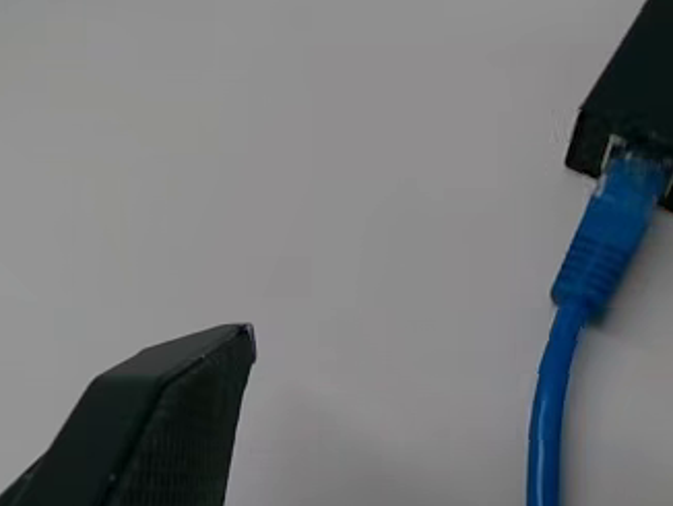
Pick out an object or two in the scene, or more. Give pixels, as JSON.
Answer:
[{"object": "blue Ethernet cable", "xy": [546, 463]}]

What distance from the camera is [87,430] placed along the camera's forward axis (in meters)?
0.073

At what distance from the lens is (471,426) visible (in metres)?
0.132

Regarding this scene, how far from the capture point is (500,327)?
14.3cm

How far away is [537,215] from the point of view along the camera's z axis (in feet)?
0.515

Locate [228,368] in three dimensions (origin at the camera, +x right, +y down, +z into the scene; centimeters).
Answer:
(-1.2, 1.3, 9.5)

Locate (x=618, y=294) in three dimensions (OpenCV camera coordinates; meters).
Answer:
(0.052, 0.008, 0.146)

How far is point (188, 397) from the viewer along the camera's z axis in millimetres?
82

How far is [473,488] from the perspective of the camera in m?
0.126

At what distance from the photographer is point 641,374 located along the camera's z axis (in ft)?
0.445

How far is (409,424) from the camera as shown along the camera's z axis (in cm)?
13.3
